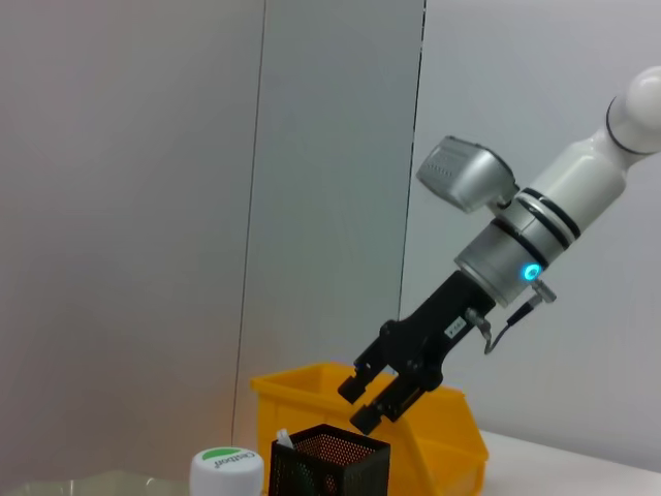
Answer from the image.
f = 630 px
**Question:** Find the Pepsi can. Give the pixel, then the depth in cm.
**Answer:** Not in view.

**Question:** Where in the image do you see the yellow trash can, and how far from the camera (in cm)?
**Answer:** (444,434), 69 cm

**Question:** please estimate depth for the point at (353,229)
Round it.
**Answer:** 92 cm.

